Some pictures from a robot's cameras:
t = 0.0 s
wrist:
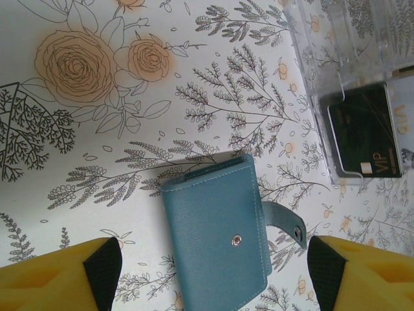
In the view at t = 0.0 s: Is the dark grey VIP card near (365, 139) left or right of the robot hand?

right

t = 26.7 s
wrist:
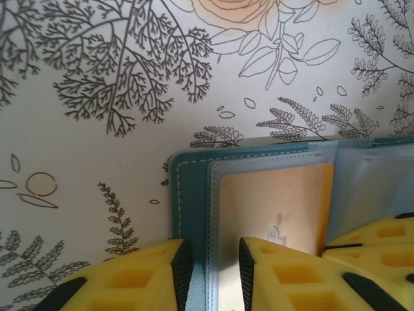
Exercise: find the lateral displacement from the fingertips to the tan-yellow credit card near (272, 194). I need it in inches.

right: 0.9

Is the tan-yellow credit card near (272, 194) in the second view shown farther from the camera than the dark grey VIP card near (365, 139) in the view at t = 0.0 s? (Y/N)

N

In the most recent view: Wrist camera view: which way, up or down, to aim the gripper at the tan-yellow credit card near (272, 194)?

up

